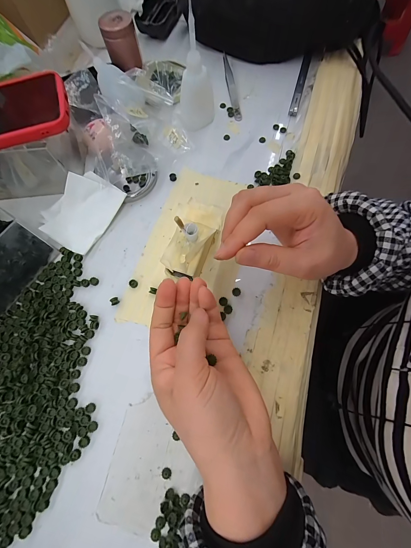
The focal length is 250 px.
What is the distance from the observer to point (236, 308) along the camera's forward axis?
25.7cm

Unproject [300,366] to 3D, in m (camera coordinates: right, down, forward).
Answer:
(0.091, 0.089, 0.237)

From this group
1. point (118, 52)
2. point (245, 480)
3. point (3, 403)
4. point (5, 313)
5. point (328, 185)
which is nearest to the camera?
point (245, 480)

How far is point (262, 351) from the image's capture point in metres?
0.244

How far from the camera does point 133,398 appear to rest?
0.775 feet

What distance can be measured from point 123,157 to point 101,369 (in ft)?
0.792

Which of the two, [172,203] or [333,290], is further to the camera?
[172,203]

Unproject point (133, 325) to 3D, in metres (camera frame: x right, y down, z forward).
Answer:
(-0.075, 0.054, 0.258)

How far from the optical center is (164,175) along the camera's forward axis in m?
0.311

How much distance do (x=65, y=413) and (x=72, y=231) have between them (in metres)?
0.189

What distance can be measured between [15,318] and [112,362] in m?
0.115

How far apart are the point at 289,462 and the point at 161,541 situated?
12.0cm

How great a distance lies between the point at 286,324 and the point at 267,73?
365 millimetres

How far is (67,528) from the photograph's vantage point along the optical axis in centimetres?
20.8

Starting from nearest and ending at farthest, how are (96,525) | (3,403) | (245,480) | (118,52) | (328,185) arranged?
(245,480), (96,525), (3,403), (328,185), (118,52)

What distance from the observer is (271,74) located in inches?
14.31

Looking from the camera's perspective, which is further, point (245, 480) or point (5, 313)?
point (5, 313)

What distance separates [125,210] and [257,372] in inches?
9.28

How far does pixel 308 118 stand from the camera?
32.5 cm

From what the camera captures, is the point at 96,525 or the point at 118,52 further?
the point at 118,52

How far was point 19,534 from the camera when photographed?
0.202m

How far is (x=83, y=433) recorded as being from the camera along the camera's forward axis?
0.223 m

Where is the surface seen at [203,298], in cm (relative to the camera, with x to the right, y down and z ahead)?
(-0.1, 1.9, 19.5)
